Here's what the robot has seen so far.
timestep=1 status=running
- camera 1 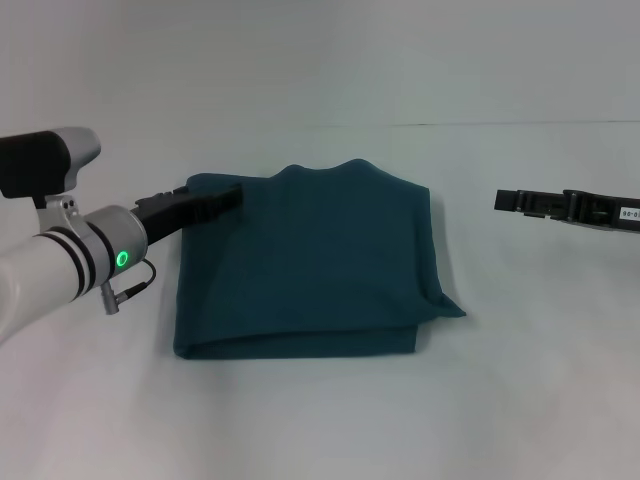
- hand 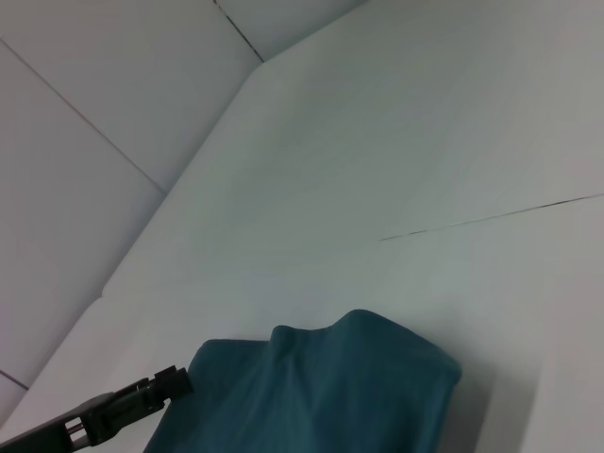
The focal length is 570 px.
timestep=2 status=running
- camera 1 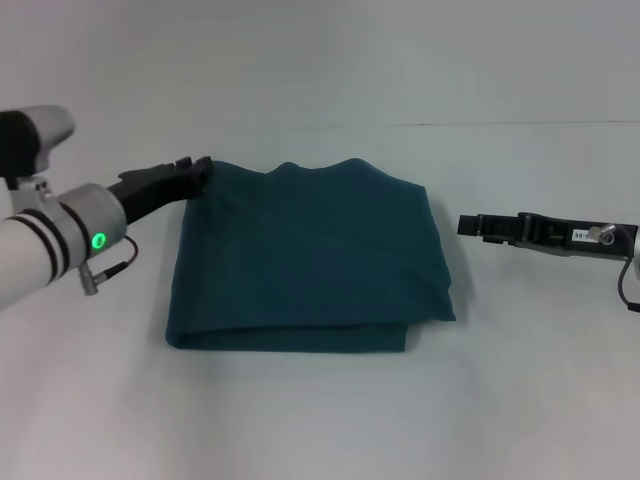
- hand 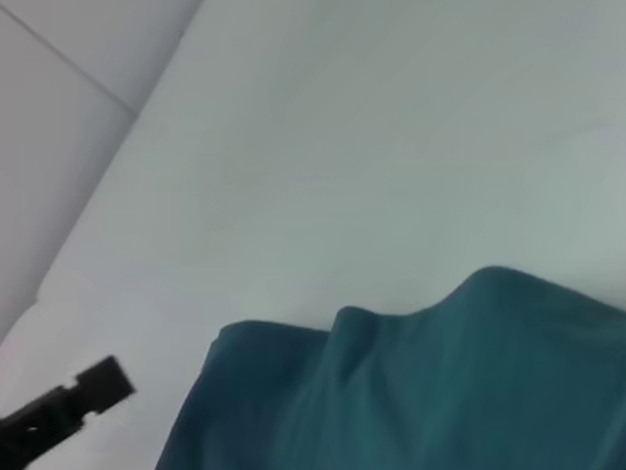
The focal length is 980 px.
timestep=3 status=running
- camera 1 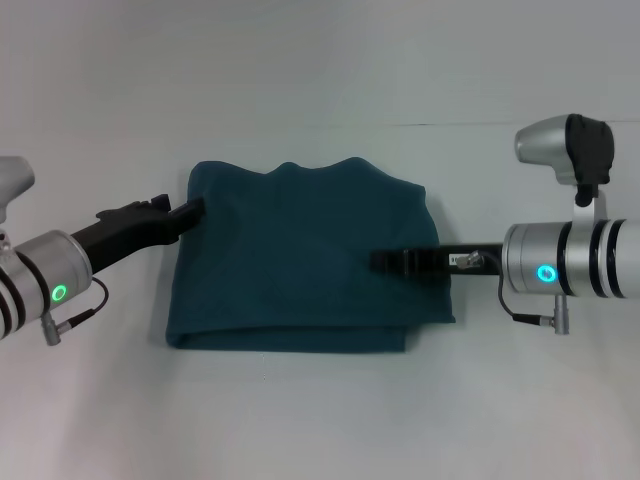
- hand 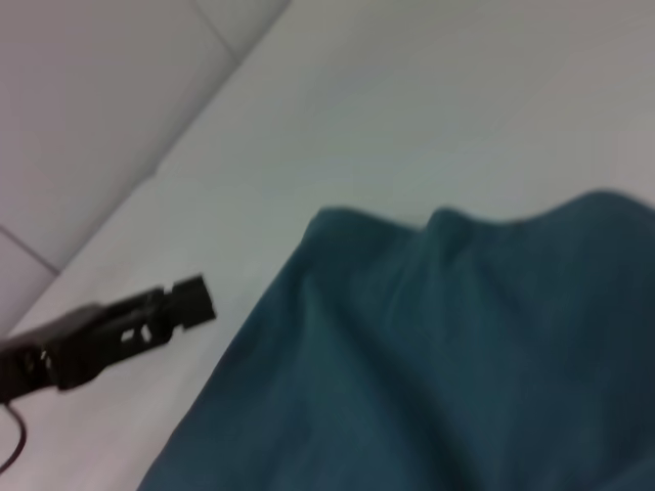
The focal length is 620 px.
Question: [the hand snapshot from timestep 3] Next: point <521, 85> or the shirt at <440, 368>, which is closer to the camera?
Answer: the shirt at <440, 368>

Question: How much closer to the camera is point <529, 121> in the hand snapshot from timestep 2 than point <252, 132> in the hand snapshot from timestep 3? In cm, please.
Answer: 20.6 cm

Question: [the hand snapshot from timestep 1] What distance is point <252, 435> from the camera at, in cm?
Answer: 42.2 cm

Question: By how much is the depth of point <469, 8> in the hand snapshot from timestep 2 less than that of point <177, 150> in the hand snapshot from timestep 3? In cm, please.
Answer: 19.3 cm

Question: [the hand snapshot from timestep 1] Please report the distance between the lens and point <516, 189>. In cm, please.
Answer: 42.5 cm

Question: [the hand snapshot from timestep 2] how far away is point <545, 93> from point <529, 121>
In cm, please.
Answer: 1.7 cm

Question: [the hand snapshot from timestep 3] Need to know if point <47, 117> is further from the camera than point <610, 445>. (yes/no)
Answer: yes

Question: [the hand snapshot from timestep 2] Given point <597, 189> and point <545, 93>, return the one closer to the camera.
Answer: point <597, 189>

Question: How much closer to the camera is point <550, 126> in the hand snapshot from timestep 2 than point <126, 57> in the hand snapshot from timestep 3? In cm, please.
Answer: 32.0 cm

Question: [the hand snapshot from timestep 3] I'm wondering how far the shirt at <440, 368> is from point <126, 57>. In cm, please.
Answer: 63.2 cm

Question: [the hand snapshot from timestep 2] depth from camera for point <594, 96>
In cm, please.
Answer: 43.6 cm

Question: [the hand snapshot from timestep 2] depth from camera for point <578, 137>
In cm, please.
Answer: 42.7 cm

